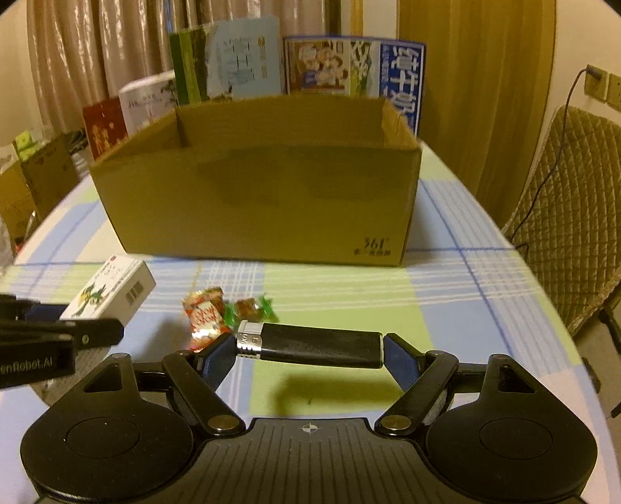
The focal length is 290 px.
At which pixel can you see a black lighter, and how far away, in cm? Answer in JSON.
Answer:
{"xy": [310, 346], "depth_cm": 13.6}

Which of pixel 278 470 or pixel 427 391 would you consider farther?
pixel 427 391

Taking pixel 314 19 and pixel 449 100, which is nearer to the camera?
pixel 449 100

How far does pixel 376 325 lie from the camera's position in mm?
246

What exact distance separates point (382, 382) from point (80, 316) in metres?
0.224

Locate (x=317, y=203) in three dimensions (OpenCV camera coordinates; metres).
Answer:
(0.006, -0.042, 0.254)

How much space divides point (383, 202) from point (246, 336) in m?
0.167

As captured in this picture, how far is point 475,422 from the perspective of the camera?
0.050 m

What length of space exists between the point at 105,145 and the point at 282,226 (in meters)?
0.543

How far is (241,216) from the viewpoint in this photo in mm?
272

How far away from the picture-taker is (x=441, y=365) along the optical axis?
0.274 feet

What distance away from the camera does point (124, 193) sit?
0.862 feet

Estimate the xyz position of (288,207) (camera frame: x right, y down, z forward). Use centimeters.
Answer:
(-2.0, -4.0, 26.0)

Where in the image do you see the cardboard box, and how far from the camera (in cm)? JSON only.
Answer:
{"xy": [255, 208], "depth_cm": 26.4}

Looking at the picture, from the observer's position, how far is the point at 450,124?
65.1 cm

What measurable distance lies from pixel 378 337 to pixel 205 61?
0.546 meters

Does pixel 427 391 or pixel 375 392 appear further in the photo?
pixel 375 392

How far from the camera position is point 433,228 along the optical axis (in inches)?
13.78

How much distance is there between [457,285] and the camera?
0.908ft
